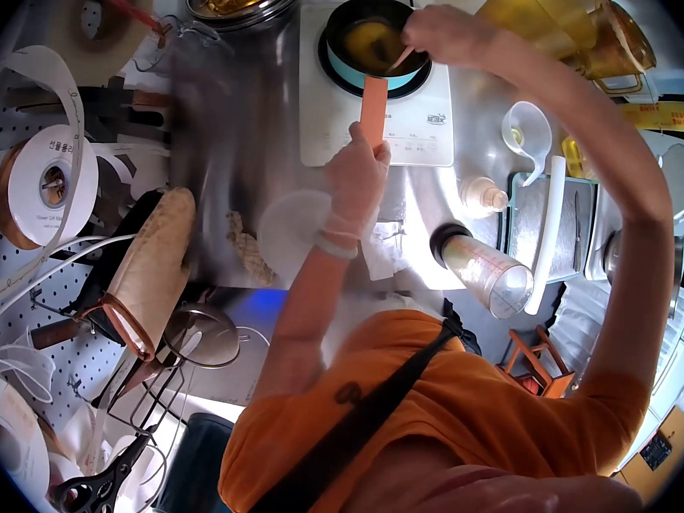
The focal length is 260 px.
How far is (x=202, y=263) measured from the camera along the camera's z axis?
0.68 meters

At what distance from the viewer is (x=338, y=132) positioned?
40.8cm

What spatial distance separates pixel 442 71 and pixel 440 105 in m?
0.07

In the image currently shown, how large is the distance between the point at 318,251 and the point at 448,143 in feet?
1.01

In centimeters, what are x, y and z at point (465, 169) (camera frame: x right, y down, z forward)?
(25.9, -18.0, 48.4)

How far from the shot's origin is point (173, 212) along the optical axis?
0.27m

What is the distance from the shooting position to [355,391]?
0.773 feet

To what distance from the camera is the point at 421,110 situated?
401 millimetres

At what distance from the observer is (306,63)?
369 mm

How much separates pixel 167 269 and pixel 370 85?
0.36m

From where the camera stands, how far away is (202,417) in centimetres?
36.9

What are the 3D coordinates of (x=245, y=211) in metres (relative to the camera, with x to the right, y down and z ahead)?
(-0.297, -0.135, 0.764)

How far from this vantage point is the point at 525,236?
50.6 centimetres

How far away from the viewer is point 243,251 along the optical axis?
490mm

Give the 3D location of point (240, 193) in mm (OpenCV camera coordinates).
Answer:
(-311, -190, 745)

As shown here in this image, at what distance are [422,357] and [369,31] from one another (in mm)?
522
